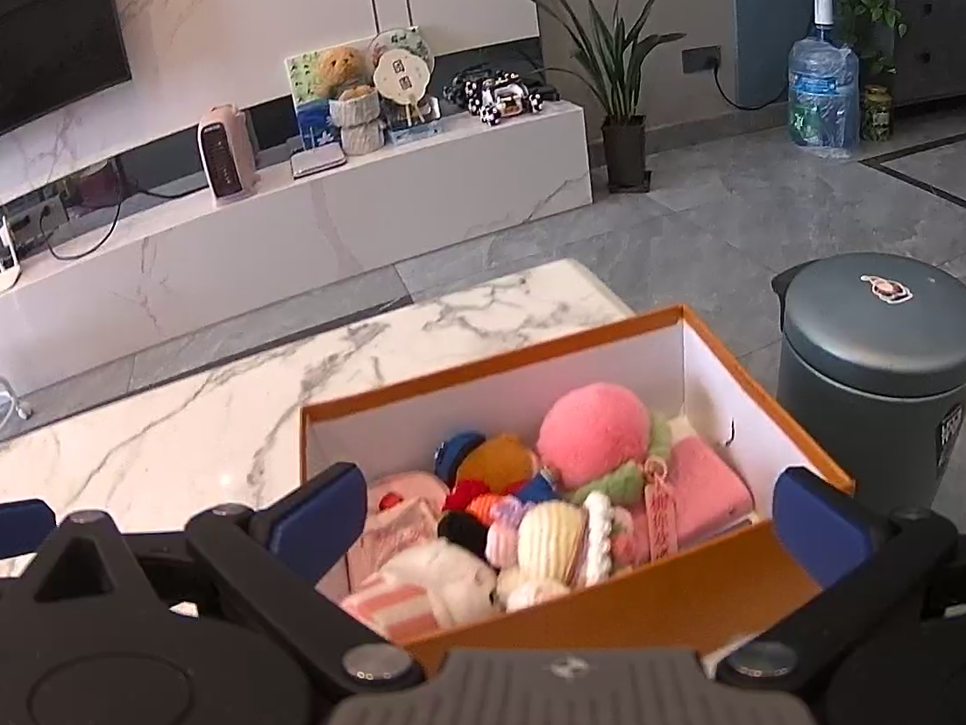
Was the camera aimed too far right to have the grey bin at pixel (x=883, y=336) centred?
no
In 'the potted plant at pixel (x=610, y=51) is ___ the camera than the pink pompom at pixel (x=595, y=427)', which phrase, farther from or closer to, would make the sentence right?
farther from
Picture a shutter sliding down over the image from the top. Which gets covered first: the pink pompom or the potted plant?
the potted plant
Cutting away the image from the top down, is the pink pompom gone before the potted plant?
no
